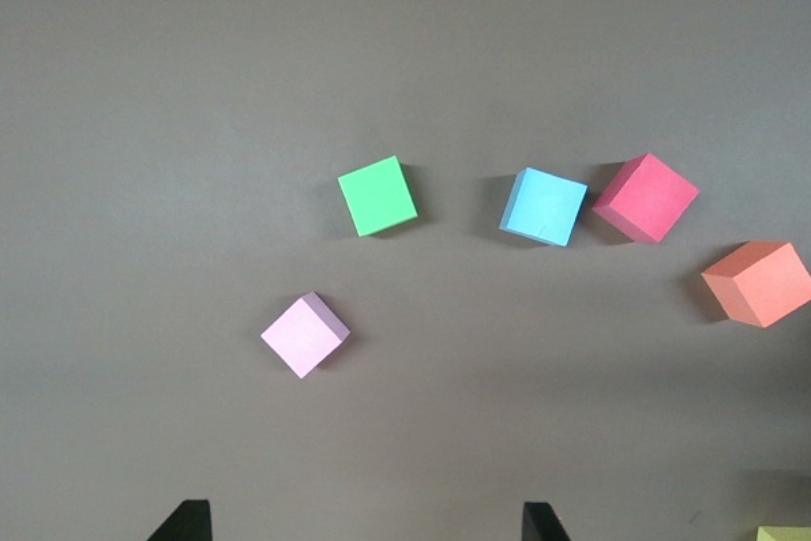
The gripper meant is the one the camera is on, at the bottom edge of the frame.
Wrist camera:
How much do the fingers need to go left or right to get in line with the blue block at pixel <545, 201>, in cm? Maybe 14.9 centimetres right.
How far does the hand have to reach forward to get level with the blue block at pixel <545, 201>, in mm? 354 millimetres in the pointing direction.
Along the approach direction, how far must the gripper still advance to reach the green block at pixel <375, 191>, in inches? About 14.2 inches along the axis.
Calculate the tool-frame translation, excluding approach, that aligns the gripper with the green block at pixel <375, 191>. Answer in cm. You'd move 1.4 centimetres left and 16.8 centimetres up.
